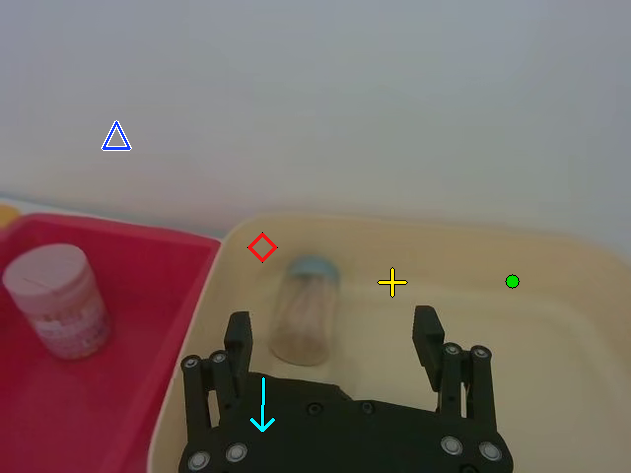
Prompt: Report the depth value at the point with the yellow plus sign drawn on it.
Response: 38.2 cm

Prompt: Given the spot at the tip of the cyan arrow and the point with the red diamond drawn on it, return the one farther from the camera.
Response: The point with the red diamond drawn on it

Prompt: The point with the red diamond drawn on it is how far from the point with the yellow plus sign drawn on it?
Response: 13.1 cm

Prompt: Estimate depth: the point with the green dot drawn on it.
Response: 37.9 cm

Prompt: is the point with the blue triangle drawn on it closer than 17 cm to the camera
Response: No

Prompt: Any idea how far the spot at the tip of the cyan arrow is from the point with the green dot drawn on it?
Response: 34.1 cm

